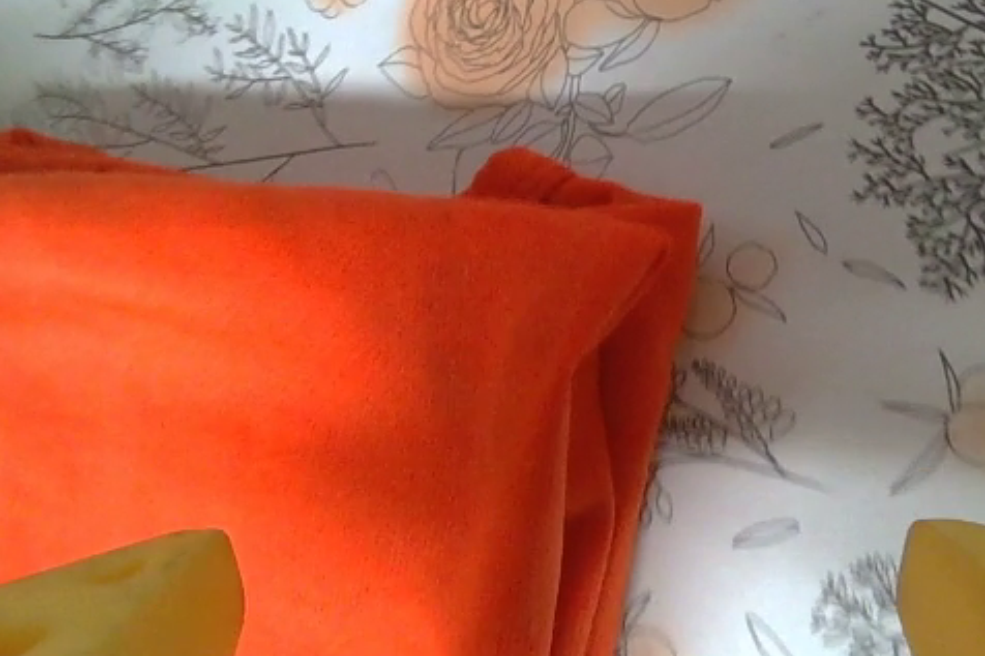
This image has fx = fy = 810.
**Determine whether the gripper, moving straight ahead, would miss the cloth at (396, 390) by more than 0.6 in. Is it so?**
Yes

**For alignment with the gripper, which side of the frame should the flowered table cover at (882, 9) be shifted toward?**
Left

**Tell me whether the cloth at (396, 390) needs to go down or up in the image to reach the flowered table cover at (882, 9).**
Up

